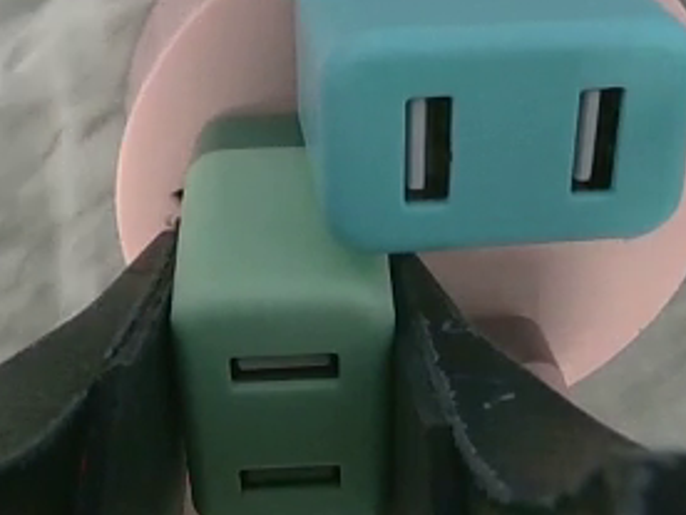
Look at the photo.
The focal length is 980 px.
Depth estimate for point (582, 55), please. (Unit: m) I'd estimate 0.095 m.
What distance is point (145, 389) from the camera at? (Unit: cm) 9.0 cm or so.
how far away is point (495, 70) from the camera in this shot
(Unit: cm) The camera is 9.5 cm from point (495, 70).
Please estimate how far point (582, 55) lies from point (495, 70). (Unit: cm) They're about 0.9 cm apart.
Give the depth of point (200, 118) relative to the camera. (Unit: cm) It's about 14.3 cm away.
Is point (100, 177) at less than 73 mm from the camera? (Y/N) N
